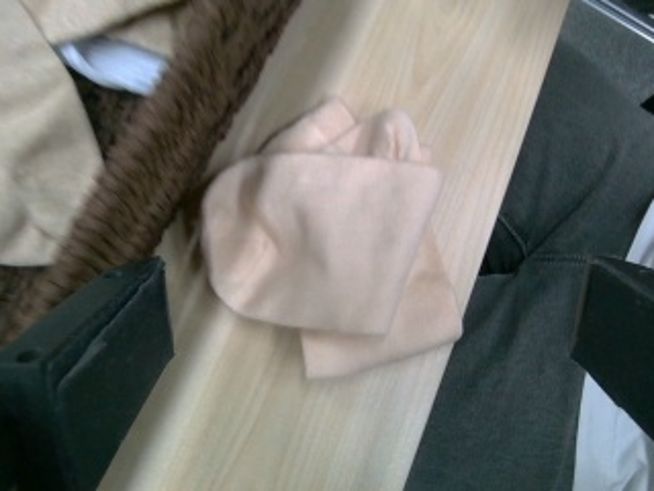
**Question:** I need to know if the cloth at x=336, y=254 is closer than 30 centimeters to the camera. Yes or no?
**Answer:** yes

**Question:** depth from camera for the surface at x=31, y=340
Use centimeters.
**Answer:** 6.1 centimeters

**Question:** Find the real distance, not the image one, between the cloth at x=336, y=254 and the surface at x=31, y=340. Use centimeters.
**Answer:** 14.4 centimeters

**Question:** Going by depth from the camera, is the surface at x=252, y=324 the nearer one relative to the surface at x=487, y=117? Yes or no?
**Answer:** yes

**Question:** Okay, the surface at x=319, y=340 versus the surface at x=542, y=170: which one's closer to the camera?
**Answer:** the surface at x=319, y=340

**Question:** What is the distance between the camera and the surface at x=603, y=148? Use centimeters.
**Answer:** 35.7 centimeters

